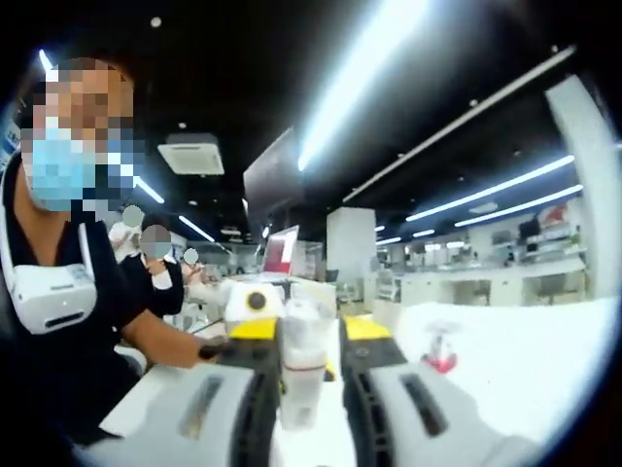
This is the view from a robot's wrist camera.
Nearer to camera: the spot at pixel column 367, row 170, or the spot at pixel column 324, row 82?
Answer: spot at pixel column 324, row 82
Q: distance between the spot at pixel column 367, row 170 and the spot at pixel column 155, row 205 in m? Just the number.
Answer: 5.33
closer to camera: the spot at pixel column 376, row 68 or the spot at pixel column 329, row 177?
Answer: spot at pixel column 376, row 68
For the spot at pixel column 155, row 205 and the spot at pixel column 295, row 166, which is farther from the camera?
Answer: spot at pixel column 155, row 205
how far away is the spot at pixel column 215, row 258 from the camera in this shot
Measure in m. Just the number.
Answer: 5.43
